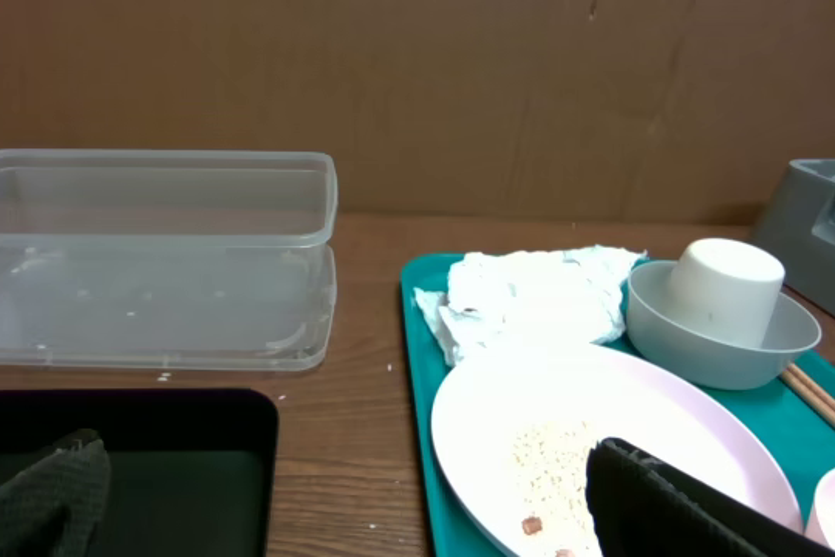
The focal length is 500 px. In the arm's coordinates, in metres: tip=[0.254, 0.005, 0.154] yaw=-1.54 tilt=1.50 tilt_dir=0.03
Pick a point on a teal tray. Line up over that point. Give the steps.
Teal tray: pixel (798, 435)
Going straight down, the gripper lands: below the image
Error right in the image ~ 0.291 m
Error up in the image ~ 0.160 m
Image right, in the arm's axes = (cos(yaw), sin(yaw)) = (cos(-1.54), sin(-1.54)) = (0.031, -1.000)
Image up, in the arm's axes = (-sin(yaw), cos(yaw)) = (1.000, 0.031)
Move = error right * image right + error up * image up = 0.291 * (0.031, -1.000) + 0.160 * (1.000, 0.031) = (0.169, -0.286) m
New position = tip + move = (0.254, 0.005) + (0.169, -0.286) = (0.423, -0.281) m
Length of the move = sqrt(0.169**2 + (-0.286)**2) = 0.332 m
Lined up before moving (within 0.02 m)? 0.332 >= 0.02, so no
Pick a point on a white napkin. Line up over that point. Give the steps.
White napkin: pixel (529, 296)
Going straight down, the gripper lands: below the image
Error right in the image ~ 0.142 m
Error up in the image ~ 0.265 m
Image right, in the arm's axes = (cos(yaw), sin(yaw)) = (cos(-1.54), sin(-1.54)) = (0.031, -1.000)
Image up, in the arm's axes = (-sin(yaw), cos(yaw)) = (1.000, 0.031)
Move = error right * image right + error up * image up = 0.142 * (0.031, -1.000) + 0.265 * (1.000, 0.031) = (0.269, -0.134) m
New position = tip + move = (0.254, 0.005) + (0.269, -0.134) = (0.523, -0.129) m
Length of the move = sqrt(0.269**2 + (-0.134)**2) = 0.301 m
Lined up before moving (within 0.02 m)? 0.301 >= 0.02, so no
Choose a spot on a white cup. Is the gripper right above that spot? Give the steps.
White cup: pixel (725, 279)
Going straight down, the gripper lands: below the image
Error right in the image ~ 0.249 m
Error up in the image ~ 0.217 m
Image right, in the arm's axes = (cos(yaw), sin(yaw)) = (cos(-1.54), sin(-1.54)) = (0.031, -1.000)
Image up, in the arm's axes = (-sin(yaw), cos(yaw)) = (1.000, 0.031)
Move = error right * image right + error up * image up = 0.249 * (0.031, -1.000) + 0.217 * (1.000, 0.031) = (0.225, -0.242) m
New position = tip + move = (0.254, 0.005) + (0.225, -0.242) = (0.479, -0.237) m
Length of the move = sqrt(0.225**2 + (-0.242)**2) = 0.330 m
Lined up (within 0.02 m)? 0.330 >= 0.02, so no
